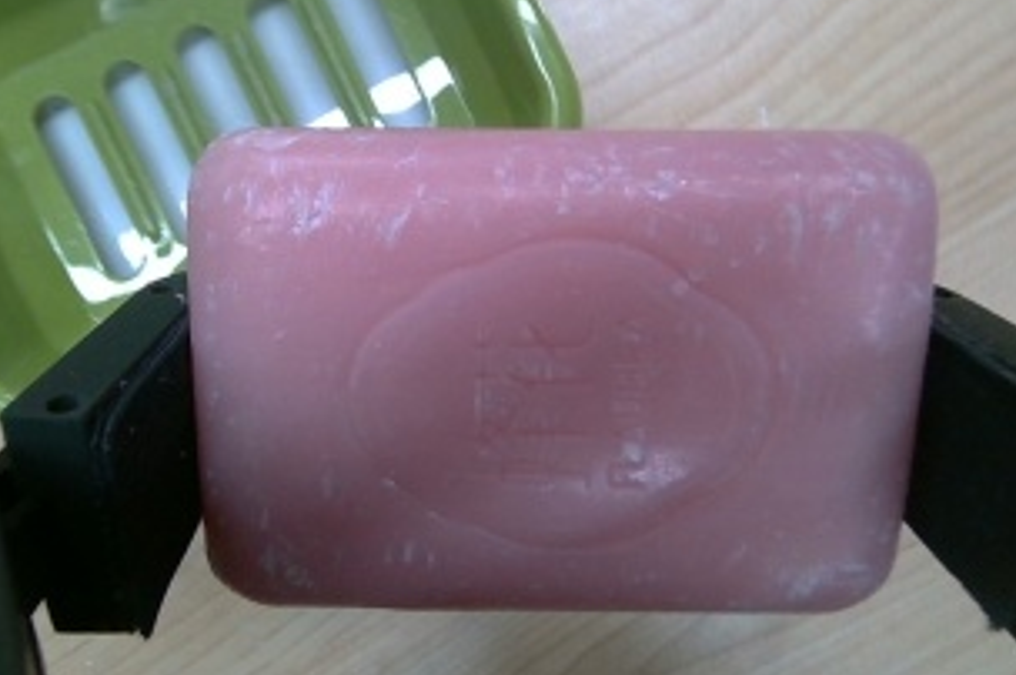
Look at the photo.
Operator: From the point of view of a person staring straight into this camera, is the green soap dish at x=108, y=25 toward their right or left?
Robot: right
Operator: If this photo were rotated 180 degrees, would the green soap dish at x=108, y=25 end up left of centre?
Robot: no
